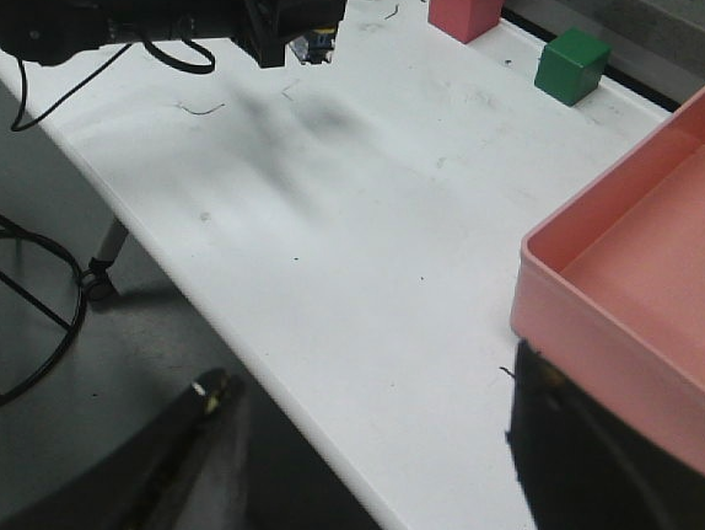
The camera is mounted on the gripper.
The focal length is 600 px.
<question>Estimate how far from the lens the point at (554,438) is.</question>
<answer>approx. 0.092 m</answer>
<question>How much distance lies between the point at (482,304) and the point at (342,192), point to point?</question>
<answer>approx. 0.164 m</answer>
<question>Tell me the distance from the camera to the point at (342,192).</question>
<answer>approx. 0.551 m</answer>
<question>From the point at (81,76), how far is the point at (210,439)?</question>
<answer>approx. 0.645 m</answer>
<question>Is the point at (210,439) farther from the camera than the point at (81,76), or is it the other way around?</question>
<answer>the point at (81,76)</answer>
<question>Find the distance between the point at (482,304) and the camera.</question>
<answer>approx. 0.483 m</answer>
<question>Which one is closer to the lens, the point at (71,303) or the point at (456,75), in this image?</question>
<answer>the point at (456,75)</answer>
<question>If you stretched a string from the point at (456,75) straight to the point at (554,438), how long would it be?</question>
<answer>approx. 0.605 m</answer>
